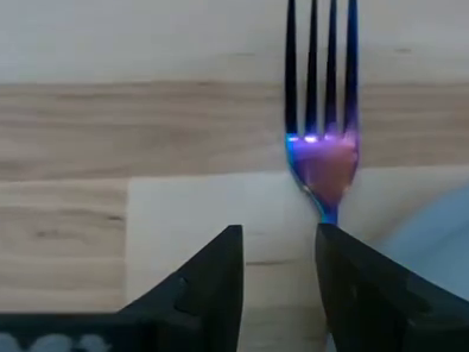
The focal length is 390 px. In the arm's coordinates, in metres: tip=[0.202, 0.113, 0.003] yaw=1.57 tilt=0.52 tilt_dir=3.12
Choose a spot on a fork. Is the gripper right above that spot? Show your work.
Fork: at (321, 149)
Where the gripper would land: (278, 242)
Error right in the picture ≈ 0.015 m
Error up in the picture ≈ 0.031 m
Picture right, in the arm's axes = (cos(yaw), sin(yaw)) = (cos(1.57), sin(1.57)) = (0.001, 1.000)
Picture up, in the arm's axes = (-sin(yaw), cos(yaw)) = (-1.000, 0.001)
Move = error right × picture right + error up × picture up = 0.015 × (0.001, 1.000) + 0.031 × (-1.000, 0.001) = (-0.031, 0.015) m
Goal = tip + move = (0.202, 0.113) + (-0.031, 0.015) = (0.171, 0.128) m
Length of the move = √((-0.031)² + 0.015²) = 0.034 m
Lined up (within 0.02 m)? 0.034 ≥ 0.02, so no
